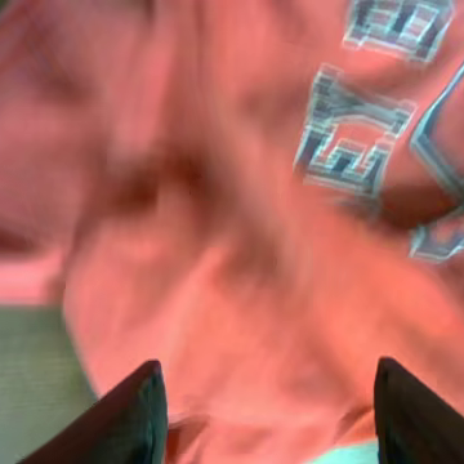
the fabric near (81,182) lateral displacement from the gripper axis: 6.8 centimeters left
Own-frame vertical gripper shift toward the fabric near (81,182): Up
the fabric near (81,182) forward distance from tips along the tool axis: 7.2 centimeters
